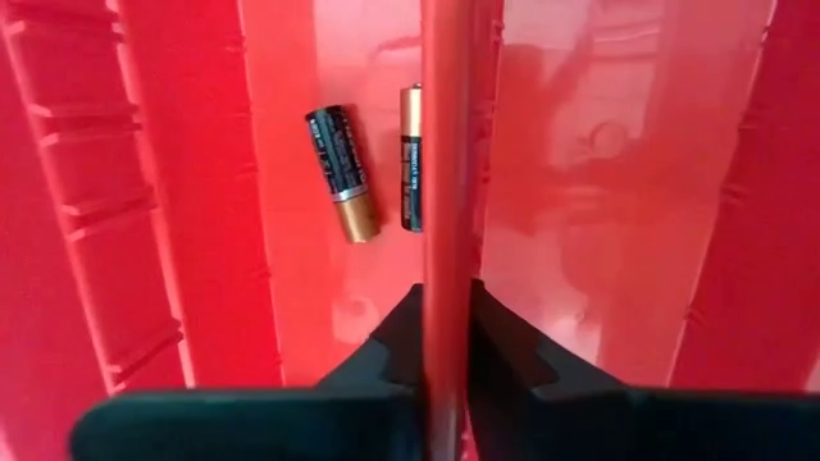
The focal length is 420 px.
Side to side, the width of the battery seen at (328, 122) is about fourteen millimetres.
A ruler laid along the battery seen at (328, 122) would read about fifty-one millimetres.
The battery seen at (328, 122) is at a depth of one hundred forty-seven millimetres.
